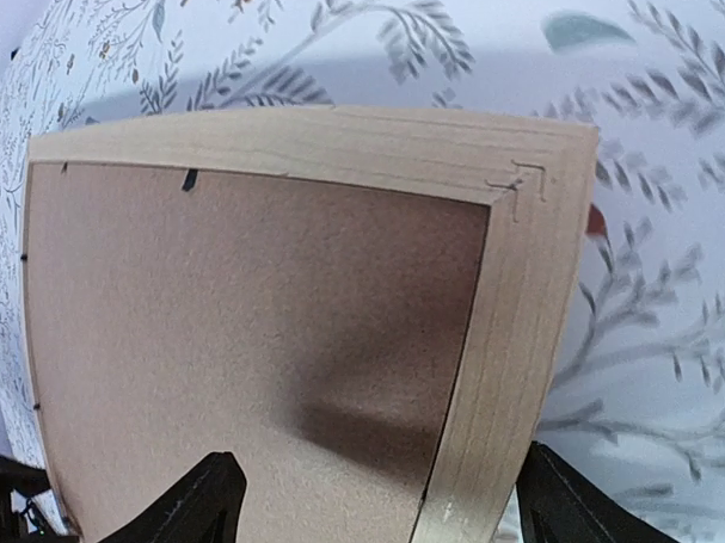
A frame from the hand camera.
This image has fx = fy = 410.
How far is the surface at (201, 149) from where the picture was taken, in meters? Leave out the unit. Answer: 0.120
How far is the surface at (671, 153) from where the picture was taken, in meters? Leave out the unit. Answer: 0.073
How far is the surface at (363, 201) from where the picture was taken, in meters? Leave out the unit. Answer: 0.095
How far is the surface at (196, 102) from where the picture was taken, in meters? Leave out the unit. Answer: 0.149
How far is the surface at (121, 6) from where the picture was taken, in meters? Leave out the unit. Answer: 0.190
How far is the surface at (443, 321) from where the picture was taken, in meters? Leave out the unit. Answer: 0.088
